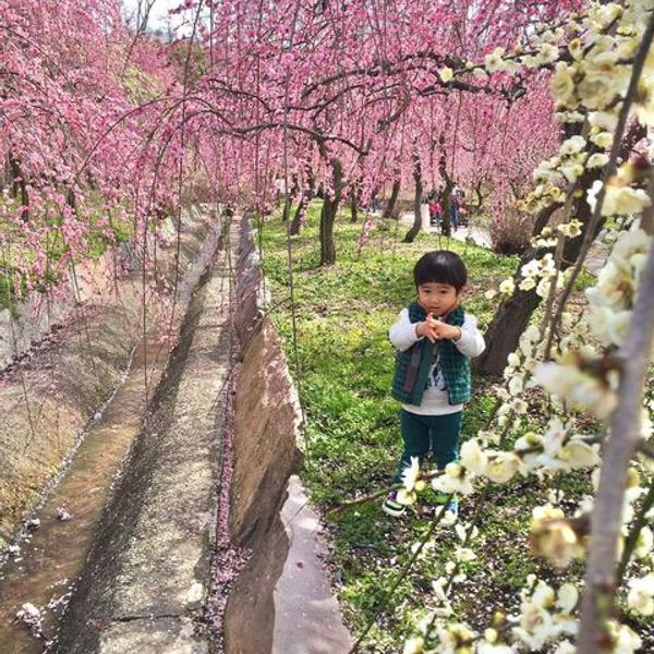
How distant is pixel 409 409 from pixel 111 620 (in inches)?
75.3

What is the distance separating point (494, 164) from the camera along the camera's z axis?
13.2 metres

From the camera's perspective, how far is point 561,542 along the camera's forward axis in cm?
59

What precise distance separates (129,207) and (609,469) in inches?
311

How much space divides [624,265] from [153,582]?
3608mm

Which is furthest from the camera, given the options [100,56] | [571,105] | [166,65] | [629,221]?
[100,56]

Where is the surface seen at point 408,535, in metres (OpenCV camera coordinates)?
(0.40, 1.03, 3.21)

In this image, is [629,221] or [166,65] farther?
[166,65]

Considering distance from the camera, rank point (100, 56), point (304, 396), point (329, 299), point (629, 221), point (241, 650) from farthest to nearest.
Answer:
point (329, 299), point (100, 56), point (304, 396), point (241, 650), point (629, 221)

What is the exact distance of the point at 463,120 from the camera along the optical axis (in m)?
10.4

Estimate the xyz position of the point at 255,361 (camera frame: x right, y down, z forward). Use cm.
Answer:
(-68, 33, 616)

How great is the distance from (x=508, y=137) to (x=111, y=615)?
25.2 ft

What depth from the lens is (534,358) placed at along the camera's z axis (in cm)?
158

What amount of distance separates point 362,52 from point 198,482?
3195 mm

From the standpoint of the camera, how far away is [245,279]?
10.1 meters

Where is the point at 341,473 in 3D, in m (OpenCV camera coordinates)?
(0.09, 0.87, 3.84)

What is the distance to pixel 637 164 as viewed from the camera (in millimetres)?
721

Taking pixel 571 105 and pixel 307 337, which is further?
pixel 307 337

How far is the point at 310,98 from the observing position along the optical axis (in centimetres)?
595

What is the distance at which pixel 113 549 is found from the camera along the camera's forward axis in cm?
420

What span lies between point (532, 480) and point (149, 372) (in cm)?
563

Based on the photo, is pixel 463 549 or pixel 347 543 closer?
pixel 463 549

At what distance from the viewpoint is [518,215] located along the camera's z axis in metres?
10.9
